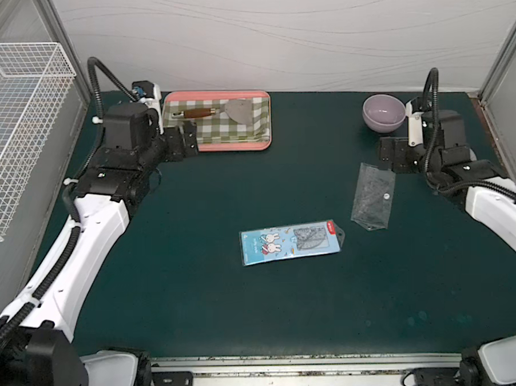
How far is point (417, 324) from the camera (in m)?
0.835
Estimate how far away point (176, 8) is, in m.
1.049
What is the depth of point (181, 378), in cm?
76.3
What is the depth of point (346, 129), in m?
1.191
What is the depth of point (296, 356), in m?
0.819
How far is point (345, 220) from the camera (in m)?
0.981
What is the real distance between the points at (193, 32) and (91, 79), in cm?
54.1
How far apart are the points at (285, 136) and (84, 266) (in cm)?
71.4
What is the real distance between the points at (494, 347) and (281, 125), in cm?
69.5
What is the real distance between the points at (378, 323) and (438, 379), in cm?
13.6
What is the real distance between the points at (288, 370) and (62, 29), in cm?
95.3
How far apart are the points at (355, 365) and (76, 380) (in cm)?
54.9
